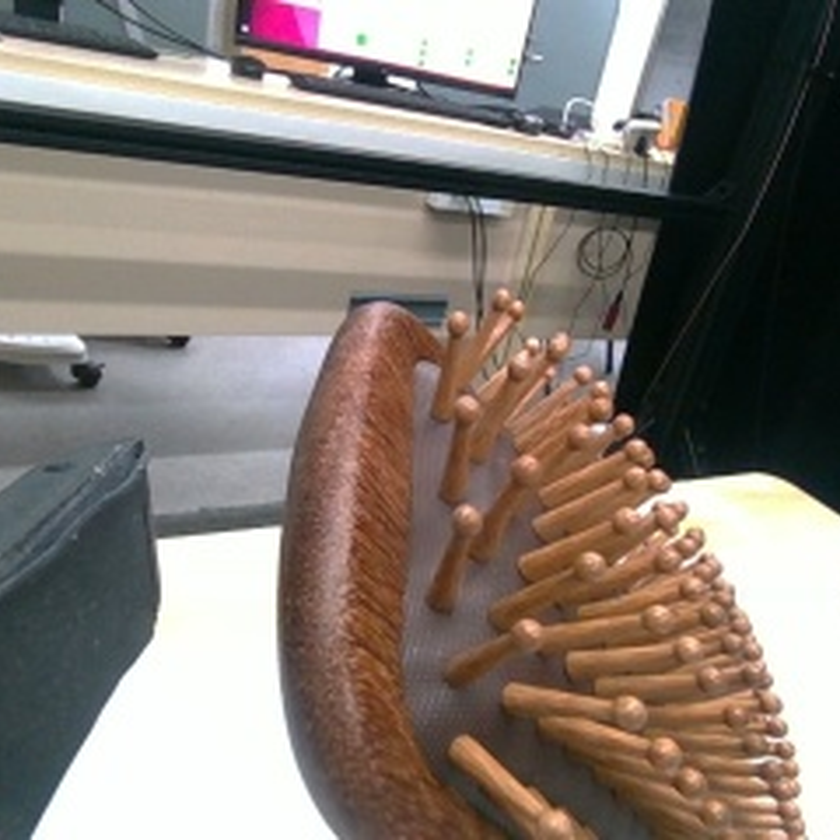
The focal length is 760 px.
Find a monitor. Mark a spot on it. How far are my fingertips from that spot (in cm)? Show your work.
Where the fingertips would meet: pixel (492, 470), depth ≈ 11.4 cm
Monitor: pixel (449, 43), depth ≈ 155.7 cm
Forward = object depth - fingertip depth = 155.7 - 11.4 = 144.3 cm
Right of the fingertips ≈ 3.4 cm
Down from the fingertips ≈ -78.3 cm
Total distance = √(forward² + right² + down²) = √(144.3² + 3.4² + (-78.3)²) = 164.2 cm
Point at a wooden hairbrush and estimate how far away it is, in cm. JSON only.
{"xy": [526, 680], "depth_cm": 7.1}
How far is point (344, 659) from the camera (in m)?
0.068
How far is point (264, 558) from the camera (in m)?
0.379
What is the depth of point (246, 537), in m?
0.394
